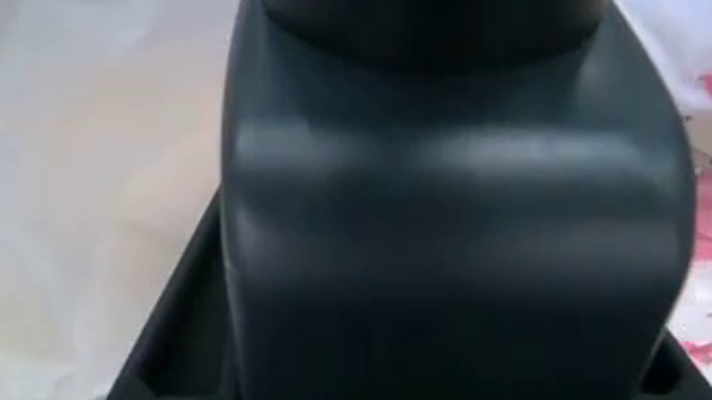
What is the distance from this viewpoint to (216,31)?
0.612ft

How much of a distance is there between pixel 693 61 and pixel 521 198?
0.175 metres

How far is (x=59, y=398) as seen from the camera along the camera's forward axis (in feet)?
0.508

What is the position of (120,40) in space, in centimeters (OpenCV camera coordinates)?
(-5.6, -3.8, 16.8)

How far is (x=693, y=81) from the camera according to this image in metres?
0.205

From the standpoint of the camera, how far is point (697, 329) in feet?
0.575

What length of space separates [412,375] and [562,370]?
0.013m

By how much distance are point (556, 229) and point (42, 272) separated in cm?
13.6

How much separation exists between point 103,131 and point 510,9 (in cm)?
13.9

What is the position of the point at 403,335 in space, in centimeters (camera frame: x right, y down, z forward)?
(0.4, 1.1, 5.7)

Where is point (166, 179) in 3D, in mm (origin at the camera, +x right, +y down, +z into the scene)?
(-51, -5, 190)

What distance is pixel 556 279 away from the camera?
0.180 feet

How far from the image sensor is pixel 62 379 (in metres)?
0.157

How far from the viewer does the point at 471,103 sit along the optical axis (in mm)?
57

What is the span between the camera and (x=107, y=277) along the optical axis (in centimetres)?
17.2

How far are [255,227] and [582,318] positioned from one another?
0.087 feet

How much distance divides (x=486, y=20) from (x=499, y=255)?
1.8 centimetres

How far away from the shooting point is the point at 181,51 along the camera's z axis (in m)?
0.183
